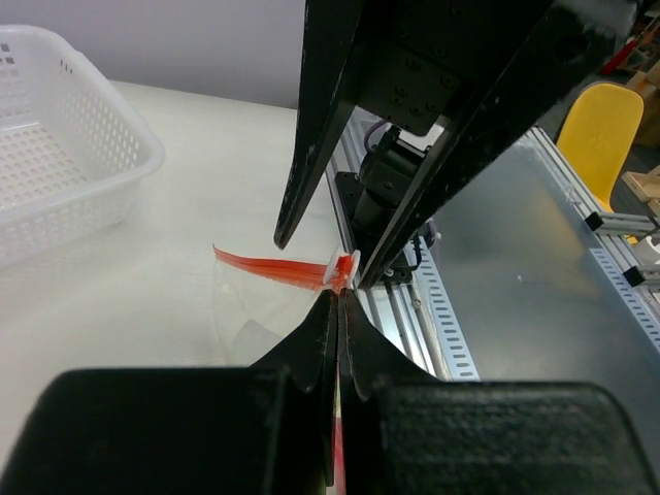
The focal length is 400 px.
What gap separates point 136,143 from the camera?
41.3 centimetres

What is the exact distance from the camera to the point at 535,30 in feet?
0.345

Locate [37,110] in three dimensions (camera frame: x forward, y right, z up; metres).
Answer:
(0.493, -0.368, 0.170)

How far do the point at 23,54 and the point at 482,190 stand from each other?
26.97 inches

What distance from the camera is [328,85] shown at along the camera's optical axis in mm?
137

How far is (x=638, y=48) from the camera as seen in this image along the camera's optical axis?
13.225ft

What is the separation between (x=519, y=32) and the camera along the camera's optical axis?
119mm

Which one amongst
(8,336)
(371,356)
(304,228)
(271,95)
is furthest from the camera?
(271,95)

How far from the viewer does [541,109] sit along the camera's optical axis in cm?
11.9

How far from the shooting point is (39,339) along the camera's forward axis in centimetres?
35.5

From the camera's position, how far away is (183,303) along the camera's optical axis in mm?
419

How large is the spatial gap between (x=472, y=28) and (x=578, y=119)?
159.3 centimetres

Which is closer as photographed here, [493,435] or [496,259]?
[493,435]

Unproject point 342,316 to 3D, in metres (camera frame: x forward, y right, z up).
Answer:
(0.118, 0.002, -0.020)

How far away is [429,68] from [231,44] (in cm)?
58.3

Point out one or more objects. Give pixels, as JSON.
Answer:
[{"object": "red zip strip", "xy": [263, 268]}]

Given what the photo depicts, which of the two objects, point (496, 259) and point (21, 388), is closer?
point (21, 388)

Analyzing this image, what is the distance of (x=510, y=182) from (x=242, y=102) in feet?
1.694
